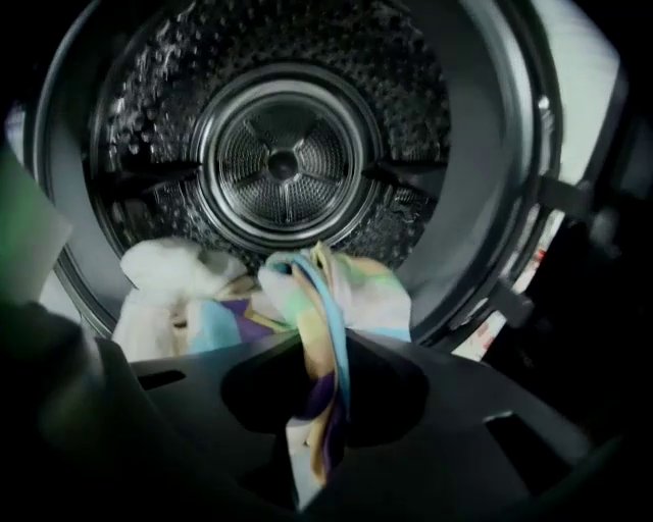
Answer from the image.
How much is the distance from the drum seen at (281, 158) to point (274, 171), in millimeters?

44

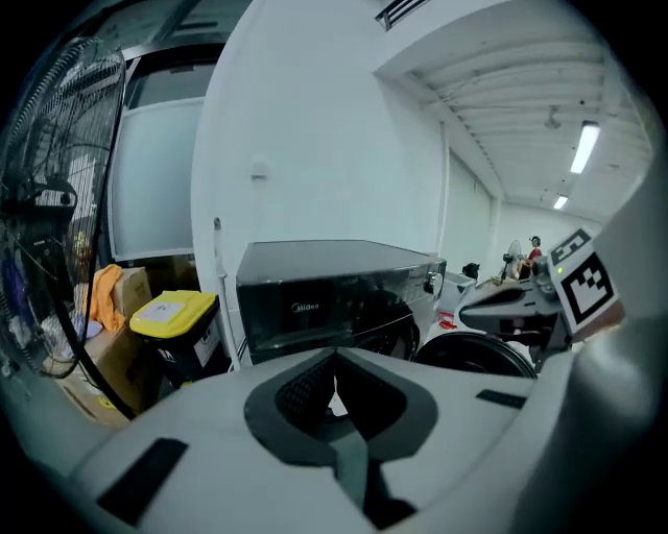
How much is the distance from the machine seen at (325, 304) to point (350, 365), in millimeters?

181

